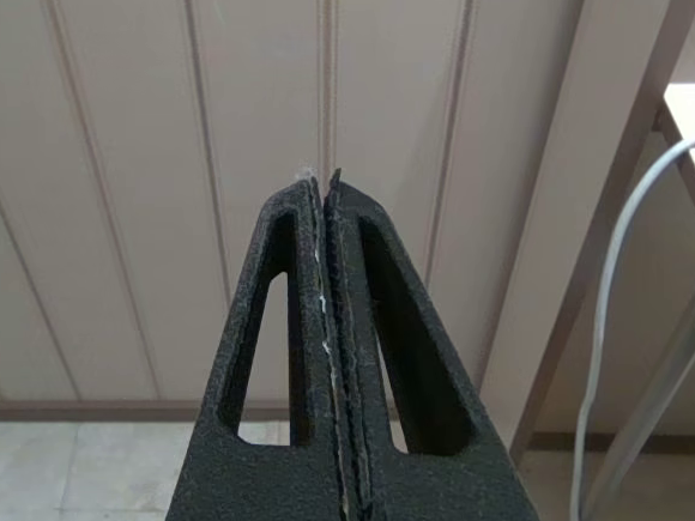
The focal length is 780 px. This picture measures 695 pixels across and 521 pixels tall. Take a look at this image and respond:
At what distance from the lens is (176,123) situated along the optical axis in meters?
0.739

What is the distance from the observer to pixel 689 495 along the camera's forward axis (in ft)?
3.541

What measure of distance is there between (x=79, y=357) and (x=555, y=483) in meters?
0.656

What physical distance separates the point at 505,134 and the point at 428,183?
9.2 centimetres

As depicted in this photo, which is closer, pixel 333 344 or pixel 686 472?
pixel 333 344

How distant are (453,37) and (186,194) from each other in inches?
12.30

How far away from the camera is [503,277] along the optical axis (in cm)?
92.8

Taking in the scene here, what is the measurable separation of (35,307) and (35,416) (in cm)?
24.0

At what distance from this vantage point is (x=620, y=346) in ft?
3.235

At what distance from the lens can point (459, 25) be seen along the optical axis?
2.232 ft

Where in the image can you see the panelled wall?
(108, 56)

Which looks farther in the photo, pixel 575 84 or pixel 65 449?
pixel 65 449

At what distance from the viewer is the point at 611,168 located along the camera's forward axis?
0.561 metres

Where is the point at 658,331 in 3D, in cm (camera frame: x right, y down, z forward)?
(36.0, 8.2, 96.2)

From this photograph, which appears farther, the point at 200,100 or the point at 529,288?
the point at 529,288

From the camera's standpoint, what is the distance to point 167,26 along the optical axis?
0.659 meters

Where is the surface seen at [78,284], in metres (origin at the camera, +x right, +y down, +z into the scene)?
(-0.319, 0.029, 0.900)

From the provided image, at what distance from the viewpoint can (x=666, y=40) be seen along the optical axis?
0.489m
